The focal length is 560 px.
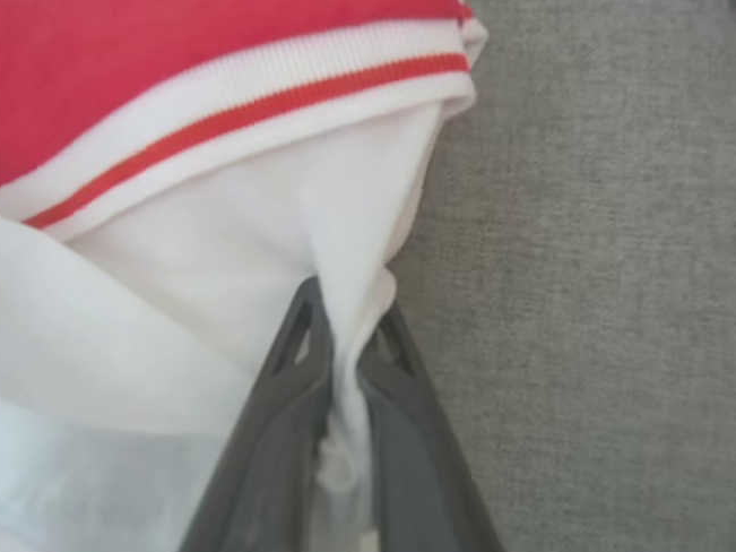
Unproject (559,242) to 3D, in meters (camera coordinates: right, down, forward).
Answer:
(0.037, -0.006, 0.107)

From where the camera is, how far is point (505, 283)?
108 millimetres

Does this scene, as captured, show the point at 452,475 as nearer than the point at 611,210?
Yes

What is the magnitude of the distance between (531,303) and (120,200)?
0.080 metres

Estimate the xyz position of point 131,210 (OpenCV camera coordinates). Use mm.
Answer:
(-45, -12, 103)

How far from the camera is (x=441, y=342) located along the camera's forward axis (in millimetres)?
109

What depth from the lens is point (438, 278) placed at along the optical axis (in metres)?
0.109

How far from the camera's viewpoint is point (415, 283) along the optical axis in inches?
4.30

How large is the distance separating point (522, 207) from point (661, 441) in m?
0.050

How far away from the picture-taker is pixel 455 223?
0.109 m

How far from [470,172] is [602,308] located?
0.118ft

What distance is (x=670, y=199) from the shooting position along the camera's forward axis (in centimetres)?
10.6

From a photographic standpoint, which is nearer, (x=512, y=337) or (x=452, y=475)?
(x=452, y=475)

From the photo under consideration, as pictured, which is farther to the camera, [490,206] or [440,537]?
[490,206]

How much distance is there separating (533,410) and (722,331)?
38mm

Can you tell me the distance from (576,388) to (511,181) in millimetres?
41

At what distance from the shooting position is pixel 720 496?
4.08 inches

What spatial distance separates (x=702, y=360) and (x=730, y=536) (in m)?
0.032

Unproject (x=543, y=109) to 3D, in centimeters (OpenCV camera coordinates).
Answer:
(3.5, -3.3, 10.9)

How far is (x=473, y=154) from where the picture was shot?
4.33 inches

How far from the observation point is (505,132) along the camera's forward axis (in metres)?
0.110
